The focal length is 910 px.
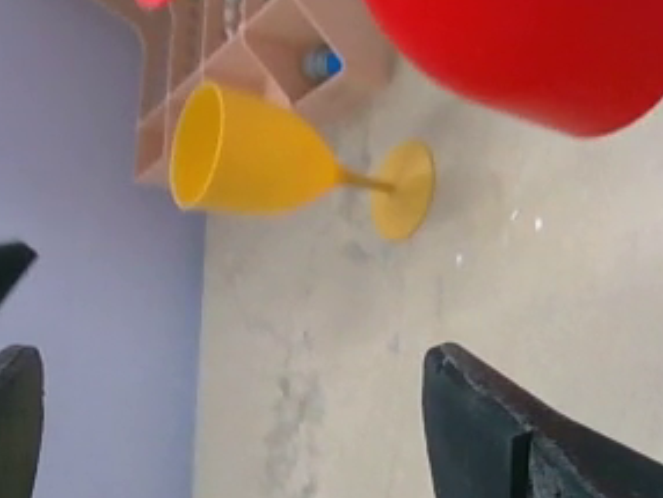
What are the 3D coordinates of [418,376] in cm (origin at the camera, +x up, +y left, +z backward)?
(-8.7, -5.8, -62.6)

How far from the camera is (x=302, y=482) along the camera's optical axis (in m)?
0.73

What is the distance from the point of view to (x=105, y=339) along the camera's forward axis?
0.93m

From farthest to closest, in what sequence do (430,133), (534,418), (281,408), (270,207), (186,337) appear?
(186,337) > (281,408) > (430,133) > (270,207) > (534,418)

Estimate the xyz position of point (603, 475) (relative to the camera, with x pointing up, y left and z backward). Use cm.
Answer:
(-2.3, -2.7, -9.4)

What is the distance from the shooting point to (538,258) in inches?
21.67

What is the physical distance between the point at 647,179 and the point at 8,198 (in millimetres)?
647

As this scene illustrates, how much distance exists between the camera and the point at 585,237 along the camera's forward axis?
1.711 feet

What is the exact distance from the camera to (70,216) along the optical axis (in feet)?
3.08

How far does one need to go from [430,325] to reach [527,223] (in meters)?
0.10

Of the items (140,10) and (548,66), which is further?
(140,10)

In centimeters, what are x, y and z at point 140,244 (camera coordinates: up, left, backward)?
(0.5, 20.8, -97.4)

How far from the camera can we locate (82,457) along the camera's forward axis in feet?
2.92

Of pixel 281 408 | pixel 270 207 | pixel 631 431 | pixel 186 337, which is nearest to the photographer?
pixel 631 431

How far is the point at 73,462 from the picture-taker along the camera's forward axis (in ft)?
2.89

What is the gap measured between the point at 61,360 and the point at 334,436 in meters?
0.34

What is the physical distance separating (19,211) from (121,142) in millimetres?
143

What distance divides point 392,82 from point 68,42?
17.54 inches

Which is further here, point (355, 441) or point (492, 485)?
point (355, 441)

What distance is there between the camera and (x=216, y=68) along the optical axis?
2.661ft

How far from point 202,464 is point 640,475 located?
824 mm

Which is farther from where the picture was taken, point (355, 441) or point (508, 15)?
point (355, 441)

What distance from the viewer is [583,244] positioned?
0.52 meters
